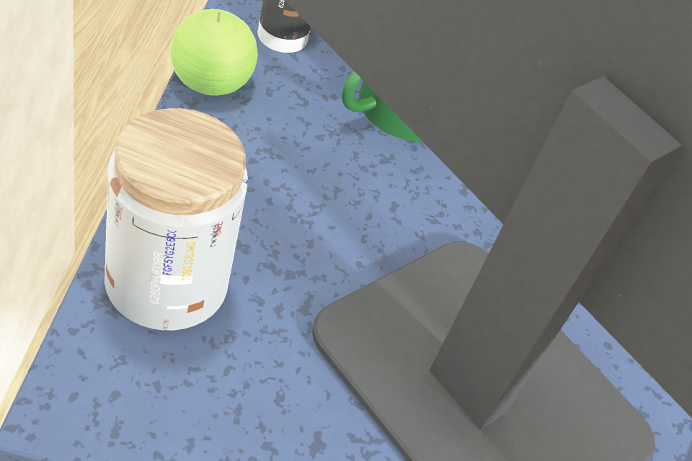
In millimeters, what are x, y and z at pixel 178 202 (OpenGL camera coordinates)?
(-99, 16, -585)

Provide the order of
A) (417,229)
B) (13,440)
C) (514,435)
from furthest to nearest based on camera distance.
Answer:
(417,229), (514,435), (13,440)

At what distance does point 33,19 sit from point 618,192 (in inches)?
33.16

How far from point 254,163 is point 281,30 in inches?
5.75

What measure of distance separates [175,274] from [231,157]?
0.09m

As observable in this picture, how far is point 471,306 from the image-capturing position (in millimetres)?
632

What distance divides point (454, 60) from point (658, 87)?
14.5 cm

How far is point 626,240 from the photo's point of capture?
54.2 cm

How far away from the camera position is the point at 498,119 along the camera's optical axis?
586mm

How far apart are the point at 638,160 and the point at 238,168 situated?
0.804 ft

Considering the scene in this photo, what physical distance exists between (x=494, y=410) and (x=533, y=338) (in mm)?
87

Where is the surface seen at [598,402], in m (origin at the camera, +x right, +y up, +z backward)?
(0.182, -0.124, -0.712)

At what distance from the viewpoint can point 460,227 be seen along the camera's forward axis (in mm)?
808

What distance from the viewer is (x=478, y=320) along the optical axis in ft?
2.07

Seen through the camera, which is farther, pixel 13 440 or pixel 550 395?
pixel 550 395

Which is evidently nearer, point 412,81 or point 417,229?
point 412,81

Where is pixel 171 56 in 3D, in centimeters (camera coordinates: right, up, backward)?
(-14.5, 14.4, -82.0)

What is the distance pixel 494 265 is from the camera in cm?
59.8

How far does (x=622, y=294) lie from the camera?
560mm

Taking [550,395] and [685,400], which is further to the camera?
[550,395]

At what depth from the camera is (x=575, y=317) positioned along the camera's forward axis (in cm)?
77.2

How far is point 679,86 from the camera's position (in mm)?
478

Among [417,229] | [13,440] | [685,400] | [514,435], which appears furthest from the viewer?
[417,229]
